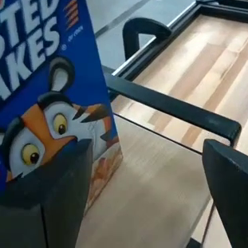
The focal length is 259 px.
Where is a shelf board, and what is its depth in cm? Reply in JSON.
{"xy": [149, 159], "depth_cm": 14.6}
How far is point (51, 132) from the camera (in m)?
0.089
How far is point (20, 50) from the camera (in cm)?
6.9
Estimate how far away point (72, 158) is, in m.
0.085
